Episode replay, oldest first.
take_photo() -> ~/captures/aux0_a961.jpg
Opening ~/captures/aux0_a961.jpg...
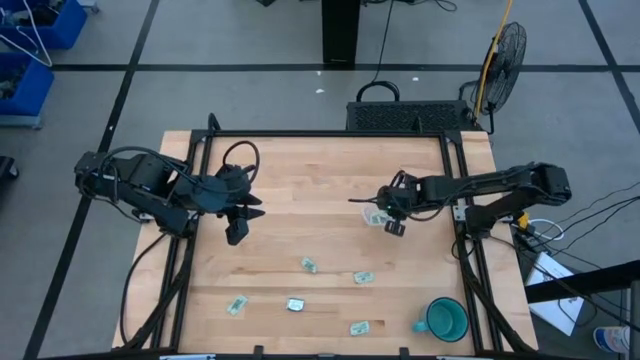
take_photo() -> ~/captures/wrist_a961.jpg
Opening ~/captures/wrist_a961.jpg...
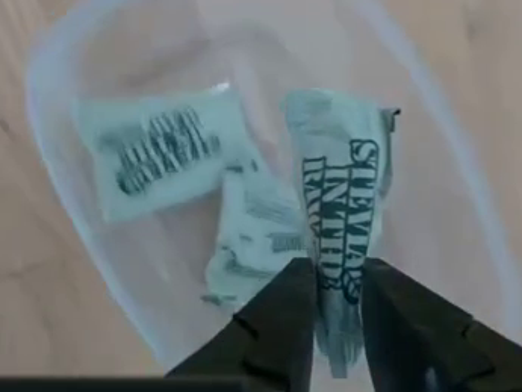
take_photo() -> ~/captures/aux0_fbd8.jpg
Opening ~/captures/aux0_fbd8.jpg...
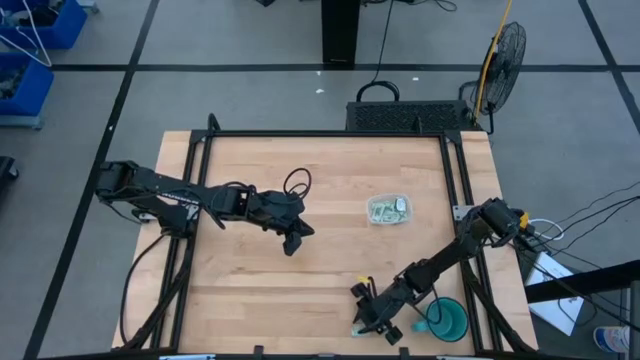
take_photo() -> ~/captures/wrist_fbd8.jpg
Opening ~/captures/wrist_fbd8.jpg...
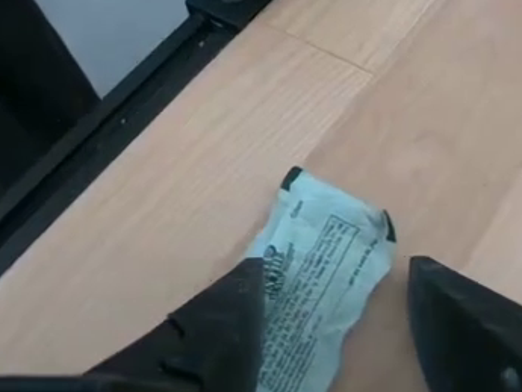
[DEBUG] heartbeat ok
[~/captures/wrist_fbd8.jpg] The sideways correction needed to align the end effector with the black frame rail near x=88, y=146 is 5.9 centimeters left.
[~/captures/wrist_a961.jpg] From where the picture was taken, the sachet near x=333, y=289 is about 10.2 centimeters away.
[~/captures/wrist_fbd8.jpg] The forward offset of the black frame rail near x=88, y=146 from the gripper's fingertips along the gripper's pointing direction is 1.9 centimeters.
